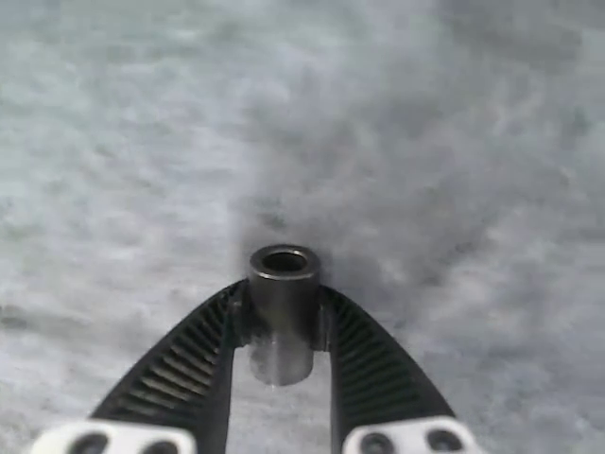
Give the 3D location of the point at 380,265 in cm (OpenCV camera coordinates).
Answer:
(2.3, 1.2, 11.9)

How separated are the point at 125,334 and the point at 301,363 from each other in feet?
0.184

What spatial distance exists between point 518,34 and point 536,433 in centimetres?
12.5

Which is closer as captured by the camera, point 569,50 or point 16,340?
point 569,50

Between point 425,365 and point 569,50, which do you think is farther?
point 425,365

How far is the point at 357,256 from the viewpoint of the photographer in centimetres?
11.8

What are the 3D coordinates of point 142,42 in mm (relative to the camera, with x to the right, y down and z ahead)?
(-35, -41, 98)

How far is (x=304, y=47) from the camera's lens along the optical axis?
0.317 feet

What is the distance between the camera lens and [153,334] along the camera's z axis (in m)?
0.132

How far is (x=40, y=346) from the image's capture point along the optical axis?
13.6 centimetres

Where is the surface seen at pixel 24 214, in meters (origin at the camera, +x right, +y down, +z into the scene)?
(-0.074, -0.003, 0.117)

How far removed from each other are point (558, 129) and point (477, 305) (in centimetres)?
5.1

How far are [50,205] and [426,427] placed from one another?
106 mm

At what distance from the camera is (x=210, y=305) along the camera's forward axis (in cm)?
11.0

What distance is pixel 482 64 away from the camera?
9.6 centimetres

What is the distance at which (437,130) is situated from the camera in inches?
4.05

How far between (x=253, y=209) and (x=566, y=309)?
0.304 ft

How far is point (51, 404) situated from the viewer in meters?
0.145

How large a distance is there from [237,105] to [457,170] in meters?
0.056

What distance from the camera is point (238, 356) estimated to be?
0.434 feet
